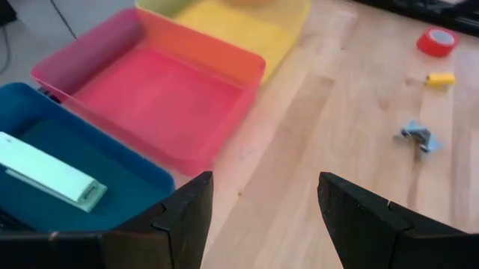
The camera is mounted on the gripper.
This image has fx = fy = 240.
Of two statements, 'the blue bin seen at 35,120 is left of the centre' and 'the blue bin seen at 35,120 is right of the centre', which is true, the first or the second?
The first.

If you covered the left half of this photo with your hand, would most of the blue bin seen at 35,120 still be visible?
No.

